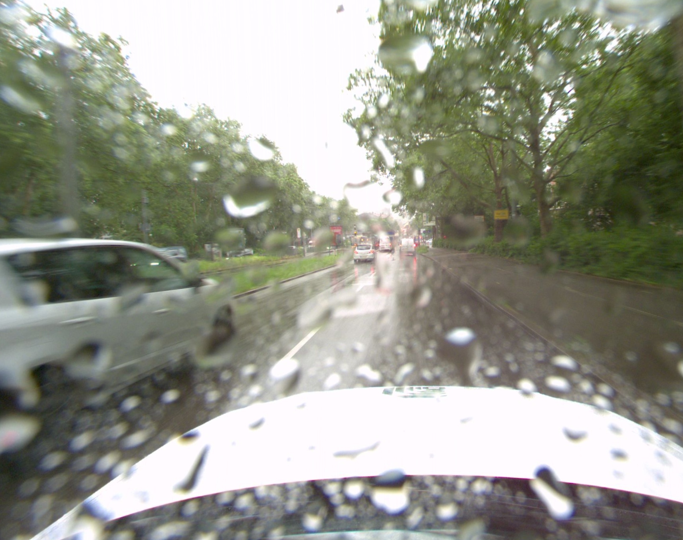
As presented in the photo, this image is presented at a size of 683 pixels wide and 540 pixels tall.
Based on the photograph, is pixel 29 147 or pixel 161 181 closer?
pixel 29 147

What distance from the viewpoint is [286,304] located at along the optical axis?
10.2 meters

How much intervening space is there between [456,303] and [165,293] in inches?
254

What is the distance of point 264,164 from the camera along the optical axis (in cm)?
6681

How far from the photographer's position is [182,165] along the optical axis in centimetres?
4965

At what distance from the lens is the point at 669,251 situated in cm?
819

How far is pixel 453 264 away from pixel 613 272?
11.5 m

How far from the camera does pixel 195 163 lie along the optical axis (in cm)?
5179

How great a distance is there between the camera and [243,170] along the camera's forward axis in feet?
186

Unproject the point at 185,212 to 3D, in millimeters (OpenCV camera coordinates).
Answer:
(-19090, -7375, 52609)

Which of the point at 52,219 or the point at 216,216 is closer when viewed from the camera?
the point at 52,219

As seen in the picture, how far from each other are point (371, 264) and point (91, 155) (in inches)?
822

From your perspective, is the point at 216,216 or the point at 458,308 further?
the point at 216,216

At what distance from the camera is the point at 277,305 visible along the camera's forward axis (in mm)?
10171

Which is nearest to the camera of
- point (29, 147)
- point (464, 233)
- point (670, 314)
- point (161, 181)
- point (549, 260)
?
point (670, 314)

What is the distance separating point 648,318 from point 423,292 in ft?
166

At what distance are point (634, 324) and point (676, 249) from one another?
4.64 meters

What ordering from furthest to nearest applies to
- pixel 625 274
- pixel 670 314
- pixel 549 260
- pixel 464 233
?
pixel 464 233
pixel 549 260
pixel 625 274
pixel 670 314

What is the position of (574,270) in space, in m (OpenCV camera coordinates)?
(8.87, 0.06, 13.49)

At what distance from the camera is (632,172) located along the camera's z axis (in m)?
24.0

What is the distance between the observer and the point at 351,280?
1226 inches

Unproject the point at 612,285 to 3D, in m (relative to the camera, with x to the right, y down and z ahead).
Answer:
(7.21, 0.45, 9.28)

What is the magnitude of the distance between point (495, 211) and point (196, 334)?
21.8 m
